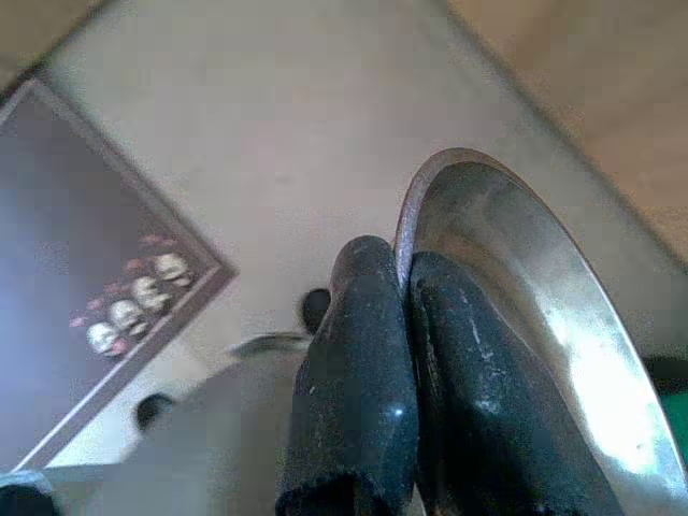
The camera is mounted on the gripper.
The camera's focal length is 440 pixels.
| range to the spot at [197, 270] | 644 mm |
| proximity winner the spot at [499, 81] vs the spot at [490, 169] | the spot at [490, 169] |
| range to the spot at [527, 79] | 580 mm |
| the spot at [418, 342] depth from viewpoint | 71 mm |
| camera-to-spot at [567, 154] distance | 625 mm |
